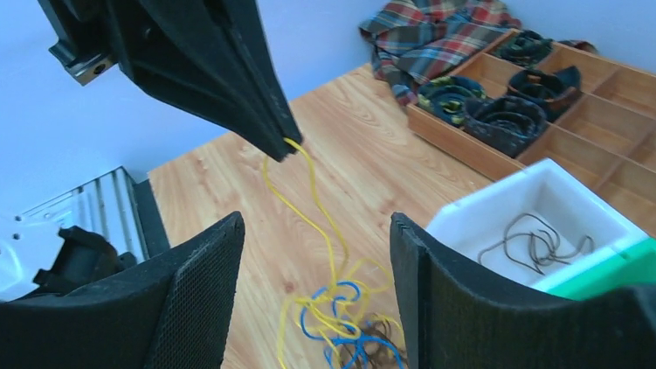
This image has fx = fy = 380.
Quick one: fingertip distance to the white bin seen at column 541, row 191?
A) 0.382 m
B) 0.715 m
A
